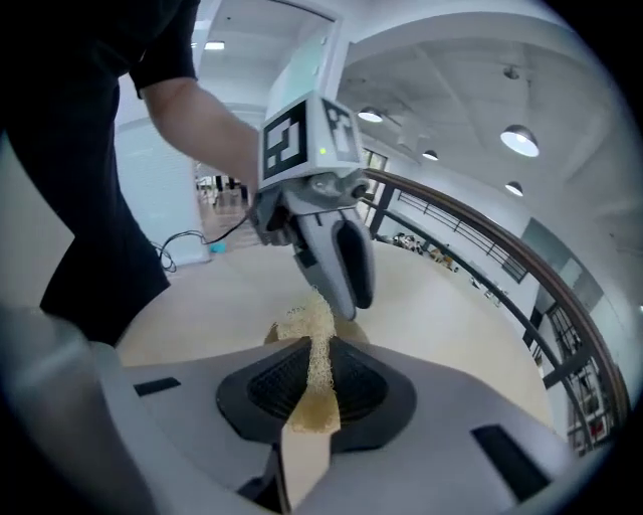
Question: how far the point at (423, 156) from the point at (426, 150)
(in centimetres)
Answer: Straight line: 30.5 cm.

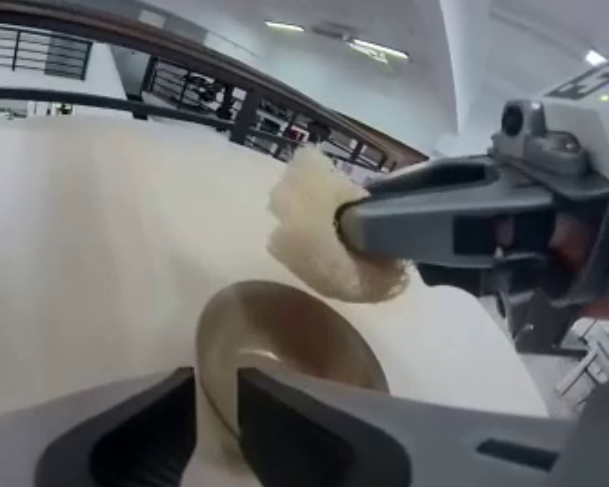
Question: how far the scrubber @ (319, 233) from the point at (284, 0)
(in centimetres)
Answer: Straight line: 551.7 cm.

